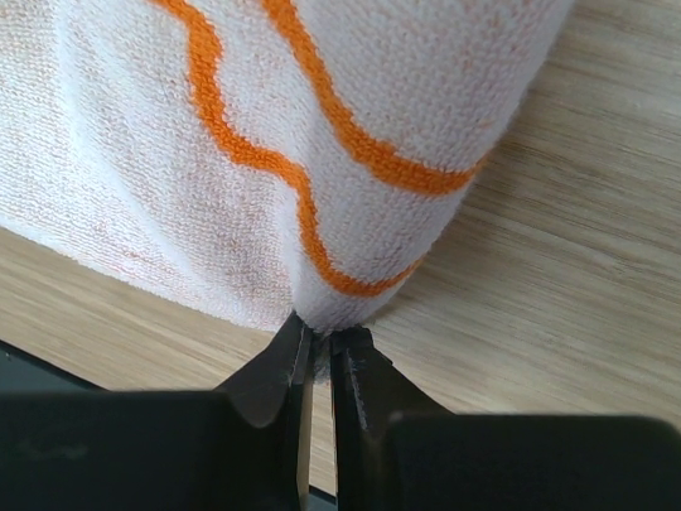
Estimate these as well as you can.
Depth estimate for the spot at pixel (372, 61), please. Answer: 91 mm
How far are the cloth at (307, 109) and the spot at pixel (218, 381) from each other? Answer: 133 mm
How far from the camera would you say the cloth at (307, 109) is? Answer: 102 mm
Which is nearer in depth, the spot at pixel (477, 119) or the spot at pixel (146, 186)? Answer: the spot at pixel (477, 119)
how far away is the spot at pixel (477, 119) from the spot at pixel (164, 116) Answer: 68 mm
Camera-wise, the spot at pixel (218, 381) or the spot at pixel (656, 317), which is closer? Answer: the spot at pixel (656, 317)
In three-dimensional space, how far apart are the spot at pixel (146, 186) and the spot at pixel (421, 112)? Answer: 71 mm
